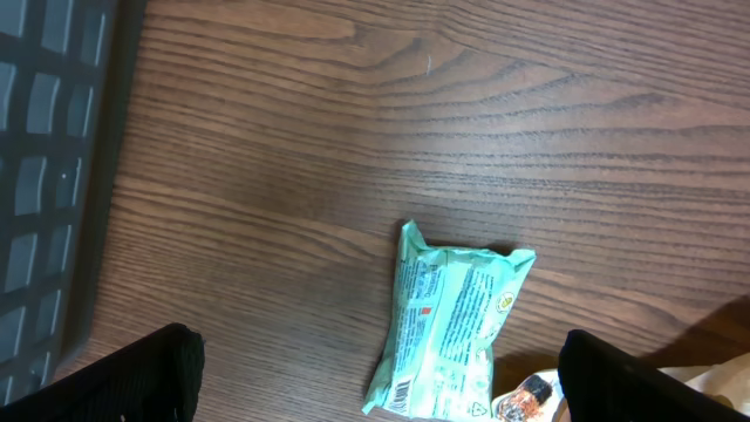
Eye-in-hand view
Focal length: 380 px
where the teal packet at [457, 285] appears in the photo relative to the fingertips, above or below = above
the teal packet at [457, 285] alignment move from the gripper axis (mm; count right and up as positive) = +45, -56
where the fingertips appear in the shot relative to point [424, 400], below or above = above
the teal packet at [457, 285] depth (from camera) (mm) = 210
